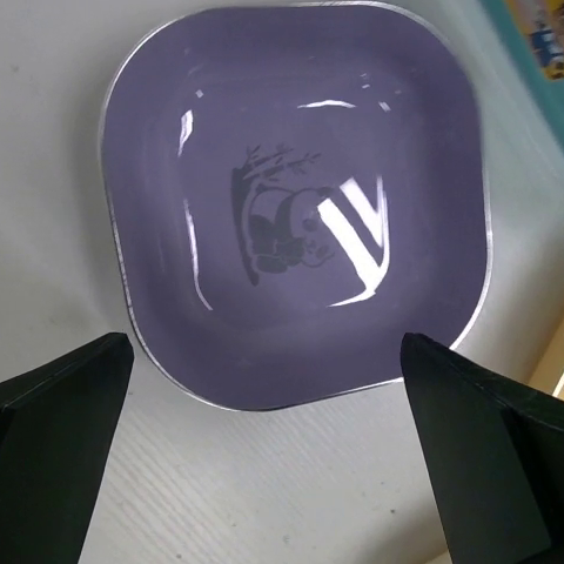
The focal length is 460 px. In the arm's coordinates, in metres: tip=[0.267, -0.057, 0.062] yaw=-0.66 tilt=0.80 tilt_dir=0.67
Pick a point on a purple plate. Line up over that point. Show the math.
Purple plate: pixel (293, 152)
Spot straight below the gripper: (239, 312)
Error right in the image ≈ 0.024 m
Error up in the image ≈ 0.069 m
Image right, in the arm's axes = (cos(yaw), sin(yaw)) = (cos(-0.66), sin(-0.66)) = (0.790, -0.613)
Image up, in the arm's axes = (-sin(yaw), cos(yaw)) = (0.613, 0.790)
Move = error right * image right + error up * image up = 0.024 * (0.790, -0.613) + 0.069 * (0.613, 0.790) = (0.061, 0.040) m
Goal = tip + move = (0.267, -0.057) + (0.061, 0.040) = (0.328, -0.017) m
Length of the move = sqrt(0.061^2 + 0.040^2) = 0.073 m
Lined up to begin with (within 0.02 m)? 0.073 >= 0.02, so no
